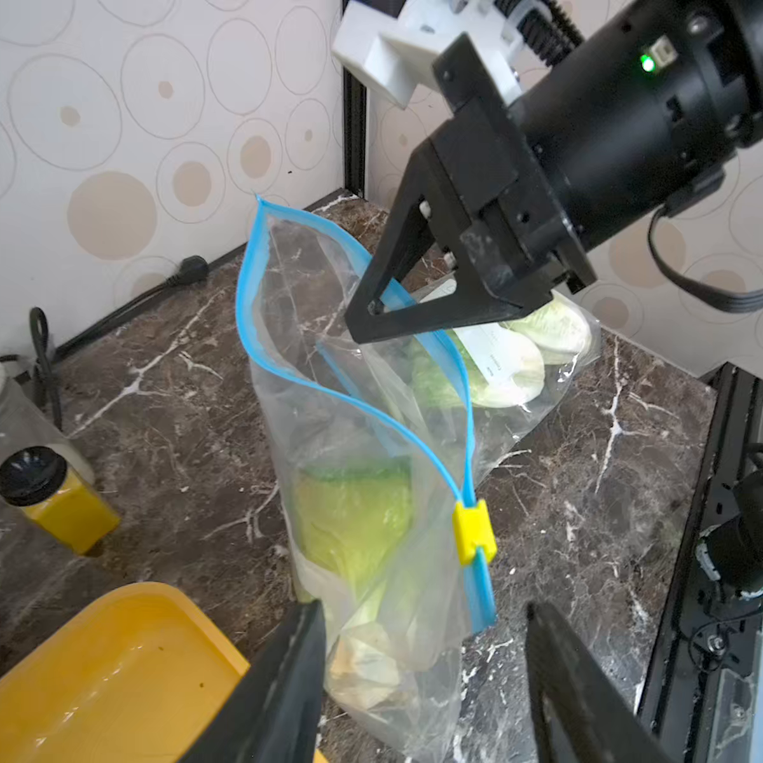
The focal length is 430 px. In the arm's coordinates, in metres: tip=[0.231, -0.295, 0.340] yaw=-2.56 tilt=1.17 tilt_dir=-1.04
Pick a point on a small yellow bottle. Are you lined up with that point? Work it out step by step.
Small yellow bottle: pixel (40, 483)
Going straight down, the gripper lands at: (376, 724)
Error right in the image ≈ -0.271 m
Error up in the image ≈ 0.133 m
Image right, in the arm's axes = (cos(yaw), sin(yaw)) = (cos(-2.56), sin(-2.56)) = (-0.836, -0.549)
Image up, in the arm's axes = (-sin(yaw), cos(yaw)) = (0.549, -0.836)
Move = error right * image right + error up * image up = -0.271 * (-0.836, -0.549) + 0.133 * (0.549, -0.836) = (0.300, 0.038) m
New position = tip + move = (0.231, -0.295) + (0.300, 0.038) = (0.531, -0.257) m
Distance to move = sqrt(0.300^2 + 0.038^2) = 0.302 m
Lined up (within 0.02 m)? 0.302 >= 0.02, so no
